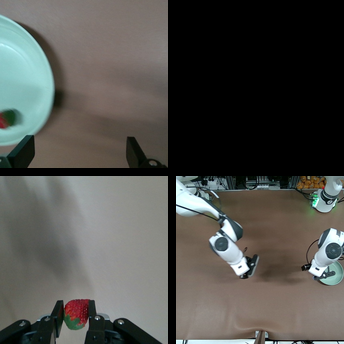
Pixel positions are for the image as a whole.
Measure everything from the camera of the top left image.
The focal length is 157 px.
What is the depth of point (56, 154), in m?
0.272
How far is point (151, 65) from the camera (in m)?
0.228
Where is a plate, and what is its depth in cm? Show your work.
Position in the image: (8, 51)
Endpoints: (7, 18), (7, 145)
Size in pixels = 145 − 18 = 127 px
True size ≈ 18.8 cm
Depth = focal length × true size ÷ size in pixels = 157 × 18.8 ÷ 127 = 23.2 cm
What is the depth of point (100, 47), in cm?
22.8
